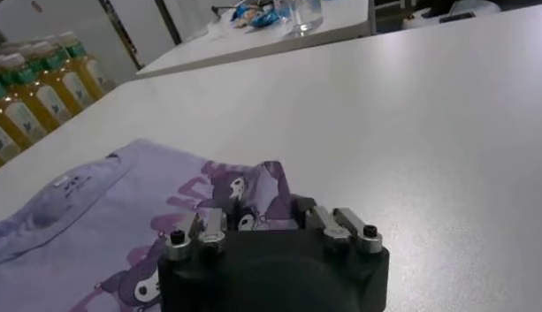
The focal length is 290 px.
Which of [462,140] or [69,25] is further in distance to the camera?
[69,25]

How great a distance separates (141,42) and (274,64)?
63.27 inches

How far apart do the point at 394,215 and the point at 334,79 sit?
0.25 m

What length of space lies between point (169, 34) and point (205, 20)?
124.4 cm

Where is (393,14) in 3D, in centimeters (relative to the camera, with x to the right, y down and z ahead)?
(130.5, -149.9, 309.2)

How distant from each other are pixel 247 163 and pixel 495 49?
316 millimetres

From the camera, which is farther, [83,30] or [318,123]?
[83,30]

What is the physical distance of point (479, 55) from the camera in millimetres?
336

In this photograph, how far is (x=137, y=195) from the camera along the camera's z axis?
284mm

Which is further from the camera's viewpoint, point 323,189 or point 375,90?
point 375,90

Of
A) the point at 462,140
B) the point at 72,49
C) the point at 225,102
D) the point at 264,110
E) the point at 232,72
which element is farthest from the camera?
the point at 72,49

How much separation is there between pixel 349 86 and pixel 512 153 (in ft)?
0.65

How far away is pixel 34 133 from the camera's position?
26.53 inches

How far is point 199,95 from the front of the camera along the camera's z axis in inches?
20.05

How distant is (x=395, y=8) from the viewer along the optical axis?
10.598 ft

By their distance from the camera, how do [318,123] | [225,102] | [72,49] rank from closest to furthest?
1. [318,123]
2. [225,102]
3. [72,49]

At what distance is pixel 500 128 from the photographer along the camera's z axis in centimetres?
23.6

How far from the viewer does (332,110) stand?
1.112 feet

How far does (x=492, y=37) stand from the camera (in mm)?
359

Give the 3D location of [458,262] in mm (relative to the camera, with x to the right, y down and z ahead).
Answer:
(107, 61, 164)

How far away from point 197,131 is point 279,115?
0.12 metres

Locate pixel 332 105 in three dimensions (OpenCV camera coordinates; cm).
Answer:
(7.3, -5.9, 34.6)

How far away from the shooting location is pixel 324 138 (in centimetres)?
29.8
